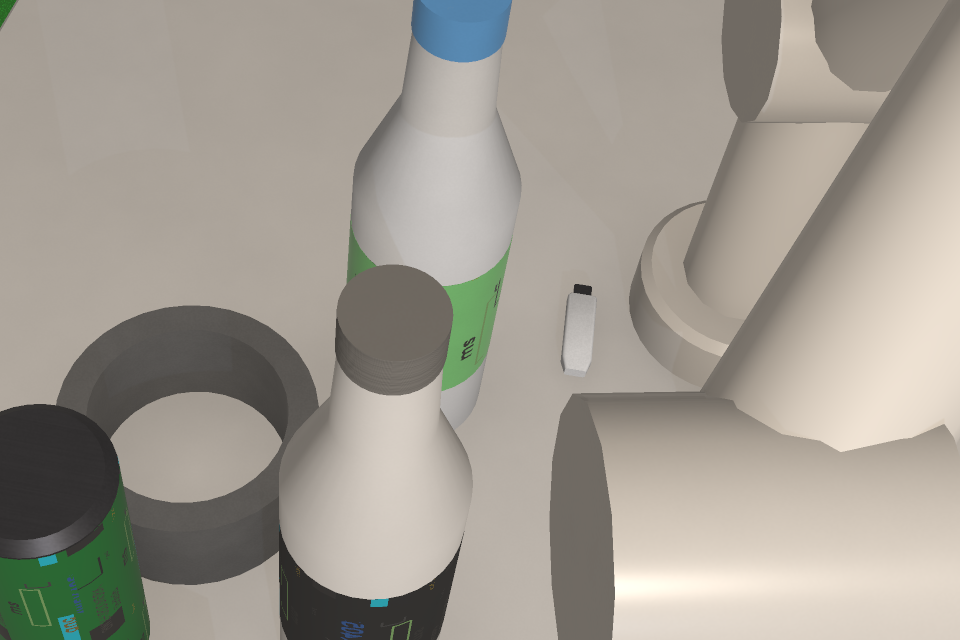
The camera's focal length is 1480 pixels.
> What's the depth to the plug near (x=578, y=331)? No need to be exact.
The camera is 655 mm from the plug near (x=578, y=331).
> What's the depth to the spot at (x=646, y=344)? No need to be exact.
The camera is 656 mm from the spot at (x=646, y=344).
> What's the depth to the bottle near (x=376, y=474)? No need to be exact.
The camera is 419 mm from the bottle near (x=376, y=474).
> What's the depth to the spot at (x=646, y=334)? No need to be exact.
The camera is 653 mm from the spot at (x=646, y=334).
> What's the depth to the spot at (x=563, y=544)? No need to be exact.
The camera is 324 mm from the spot at (x=563, y=544).
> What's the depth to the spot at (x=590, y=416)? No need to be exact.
The camera is 295 mm from the spot at (x=590, y=416).
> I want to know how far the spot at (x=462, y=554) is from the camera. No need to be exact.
Roughly 598 mm from the viewpoint.
